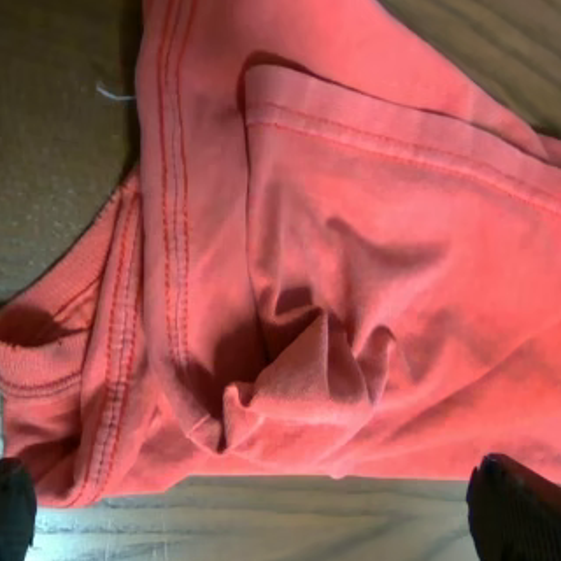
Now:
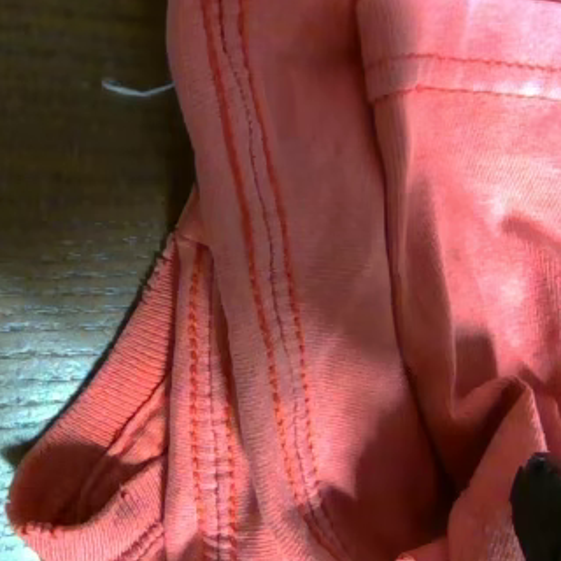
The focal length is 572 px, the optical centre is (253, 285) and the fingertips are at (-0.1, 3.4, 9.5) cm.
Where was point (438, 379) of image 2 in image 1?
[268, 298]
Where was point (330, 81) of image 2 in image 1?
[224, 111]
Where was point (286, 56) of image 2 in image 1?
[200, 93]
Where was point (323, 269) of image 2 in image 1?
[206, 214]
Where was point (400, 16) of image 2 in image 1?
[269, 83]
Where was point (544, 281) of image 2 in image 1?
[349, 260]
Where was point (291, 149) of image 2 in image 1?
[196, 144]
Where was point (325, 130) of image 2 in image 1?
[217, 137]
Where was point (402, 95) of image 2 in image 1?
[266, 126]
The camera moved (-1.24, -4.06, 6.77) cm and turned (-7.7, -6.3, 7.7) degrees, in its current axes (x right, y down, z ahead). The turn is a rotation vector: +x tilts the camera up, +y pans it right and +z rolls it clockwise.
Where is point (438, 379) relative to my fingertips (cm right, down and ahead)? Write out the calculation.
In image 1: (268, 298)
Lens distortion: small
With the camera's turn undone = (268, 298) rotated by (7.7, 6.3, -7.7) degrees = (328, 214)
Disparity in y = 214 - 379 = -165 px
Pixels from centre = 214 - 285 = -71 px
Depth = (focal length × move down - pixels from centre × move ahead) / disparity = (572 × (-4.06) - (-71) × 6.77) / (-165) = (-2322.32 - (-480.67)) / (-165) = -1841.65 / (-165) = 11.2 cm
Right of the camera = (x - centre x) × depth / focal length = (438 - 253) × 11.2 / 572 = 3.6 cm
Down from the camera = (y - centre y) × depth / focal length = (379 - 285) × 11.2 / 572 = 1.8 cm
From the fingertips = (right, down, depth) - fingertips = (3.6, 1.8, 11.2) - (-0.1, 3.4, 9.5) = (3.7, -1.6, 1.7) cm
If I closed now, would that point be between the fingertips? no
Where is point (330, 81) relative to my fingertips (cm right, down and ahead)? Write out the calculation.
In image 1: (224, 111)
Lens distortion: small
With the camera's turn undone = (224, 111) rotated by (7.7, 6.3, -7.7) degrees = (257, 25)
Disparity in x = 257 - 330 = -73 px
Pixels from centre = 257 - 253 = 4 px
Depth = (focal length × move right - pixels from centre × move ahead) / disparity = (572 × (-1.24) - 4 × 6.77) / (-73) = (-709.28 - 27.08) / (-73) = -736.36 / (-73) = 10.1 cm
Right of the camera = (x - centre x) × depth / focal length = (330 - 253) × 10.1 / 572 = 1.4 cm
Down from the camera = (y - centre y) × depth / focal length = (81 - 285) × 10.1 / 572 = -3.6 cm
From the fingertips = (right, down, depth) - fingertips = (1.4, -3.6, 10.1) - (-0.1, 3.4, 9.5) = (1.5, -7.0, 0.6) cm
If I closed now, would that point be between the fingertips? no
